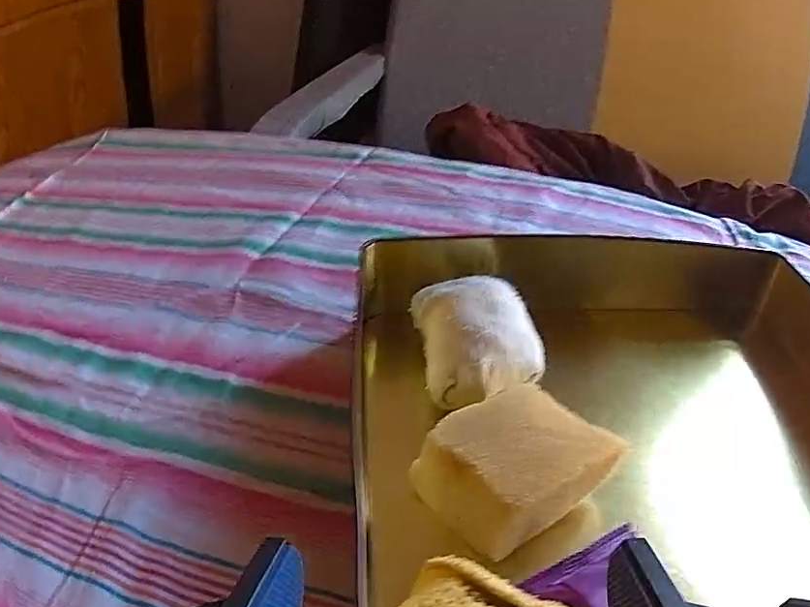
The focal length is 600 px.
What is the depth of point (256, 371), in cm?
30.5
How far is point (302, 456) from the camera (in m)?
0.27
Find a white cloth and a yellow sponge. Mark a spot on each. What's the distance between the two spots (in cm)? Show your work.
White cloth: pixel (474, 320), depth ≈ 27.9 cm
Yellow sponge: pixel (501, 470), depth ≈ 21.7 cm
Gap across the image ≈ 6.2 cm
Depth gap = 27.9 − 21.7 = 6.2 cm
Distance = √(gap across the image² + depth gap²) = √(6.2² + 6.2²) = 8.8 cm
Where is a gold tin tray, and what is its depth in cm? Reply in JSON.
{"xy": [769, 435], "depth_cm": 29.5}
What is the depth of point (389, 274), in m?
0.32
